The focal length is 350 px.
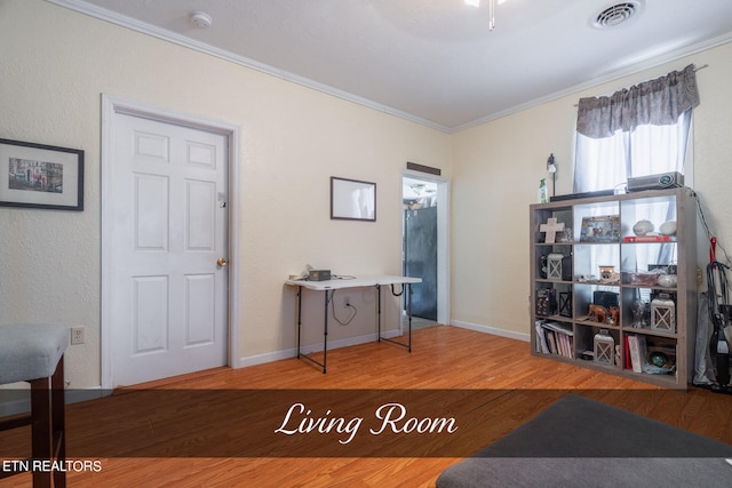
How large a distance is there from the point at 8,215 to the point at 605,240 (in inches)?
166

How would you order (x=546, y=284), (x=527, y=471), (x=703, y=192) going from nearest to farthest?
(x=527, y=471) < (x=703, y=192) < (x=546, y=284)

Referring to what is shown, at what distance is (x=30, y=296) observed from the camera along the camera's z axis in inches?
82.8

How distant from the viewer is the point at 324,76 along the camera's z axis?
3213 mm

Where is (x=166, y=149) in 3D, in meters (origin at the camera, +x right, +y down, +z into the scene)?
(-1.53, -0.73, 2.66)

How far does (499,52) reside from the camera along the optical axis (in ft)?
9.21

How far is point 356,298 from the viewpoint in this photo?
144 inches

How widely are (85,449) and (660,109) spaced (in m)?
4.52

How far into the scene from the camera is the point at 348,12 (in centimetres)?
235

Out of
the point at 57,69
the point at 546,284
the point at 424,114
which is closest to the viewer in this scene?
the point at 57,69

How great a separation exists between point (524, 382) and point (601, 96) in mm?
2686

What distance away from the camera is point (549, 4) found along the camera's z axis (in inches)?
89.0

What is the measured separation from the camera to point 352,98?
3.61 m

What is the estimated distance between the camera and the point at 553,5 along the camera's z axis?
2.27 metres

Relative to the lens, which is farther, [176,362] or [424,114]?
[424,114]

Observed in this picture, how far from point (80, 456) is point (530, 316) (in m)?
3.65

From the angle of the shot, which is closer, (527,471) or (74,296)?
(527,471)

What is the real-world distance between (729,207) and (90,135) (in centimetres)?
455

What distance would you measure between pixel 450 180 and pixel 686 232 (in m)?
2.52

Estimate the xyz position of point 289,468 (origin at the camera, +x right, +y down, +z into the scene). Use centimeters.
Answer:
(-35, 104, 161)

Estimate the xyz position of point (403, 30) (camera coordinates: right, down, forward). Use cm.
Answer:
(27, -157, 254)

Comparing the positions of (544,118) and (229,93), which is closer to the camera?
(229,93)

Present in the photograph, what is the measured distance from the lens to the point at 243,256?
9.55 ft
